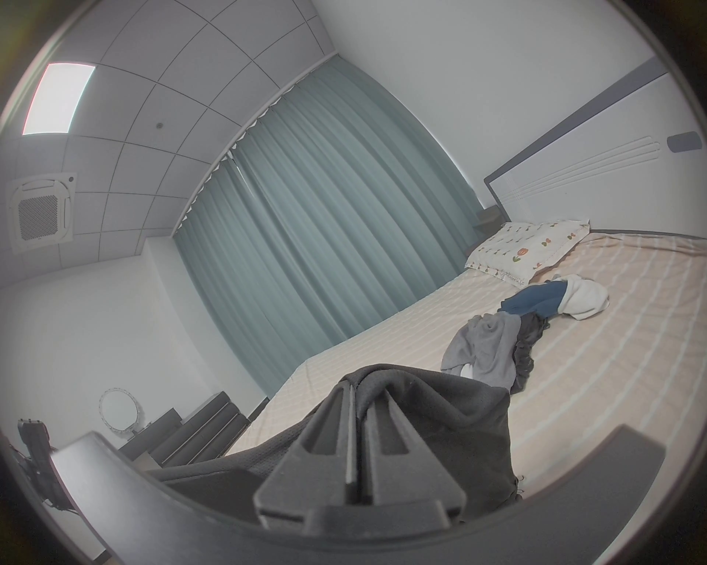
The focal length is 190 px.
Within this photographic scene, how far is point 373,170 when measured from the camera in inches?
57.79

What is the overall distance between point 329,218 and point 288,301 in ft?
3.03

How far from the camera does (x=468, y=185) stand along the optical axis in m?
1.34

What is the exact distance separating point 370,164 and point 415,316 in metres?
1.28

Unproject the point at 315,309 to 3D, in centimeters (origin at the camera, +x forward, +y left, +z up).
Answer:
(184.3, 36.9, -25.7)

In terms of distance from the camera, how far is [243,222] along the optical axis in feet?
6.08

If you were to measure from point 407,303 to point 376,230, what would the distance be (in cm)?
68.6

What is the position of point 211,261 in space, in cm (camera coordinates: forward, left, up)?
(207.6, 178.4, 27.3)

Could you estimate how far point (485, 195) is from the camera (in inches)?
46.72

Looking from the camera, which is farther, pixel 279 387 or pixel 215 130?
pixel 279 387

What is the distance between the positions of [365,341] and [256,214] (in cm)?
164.6

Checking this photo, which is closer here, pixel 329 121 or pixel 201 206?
pixel 329 121

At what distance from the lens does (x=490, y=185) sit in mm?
1005

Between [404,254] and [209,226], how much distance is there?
2318mm

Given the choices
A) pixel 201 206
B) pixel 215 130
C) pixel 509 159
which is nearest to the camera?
pixel 509 159

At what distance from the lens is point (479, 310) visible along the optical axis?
2.253 feet

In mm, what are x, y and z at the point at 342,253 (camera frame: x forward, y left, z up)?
(1671, 92, 265)

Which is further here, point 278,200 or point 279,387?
point 279,387

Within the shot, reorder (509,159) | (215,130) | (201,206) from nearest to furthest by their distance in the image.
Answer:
(509,159), (215,130), (201,206)

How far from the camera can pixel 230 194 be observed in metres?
1.83

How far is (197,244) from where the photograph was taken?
6.875 ft

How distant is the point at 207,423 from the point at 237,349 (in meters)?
1.02

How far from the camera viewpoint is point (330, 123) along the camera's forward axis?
4.745 ft
